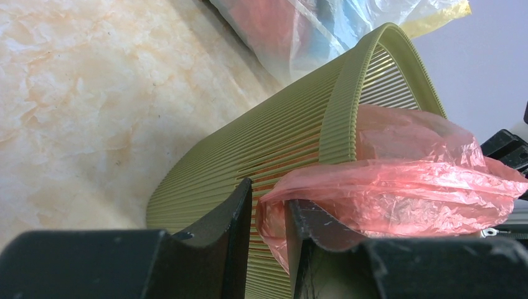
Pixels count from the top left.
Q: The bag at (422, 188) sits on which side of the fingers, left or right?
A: right
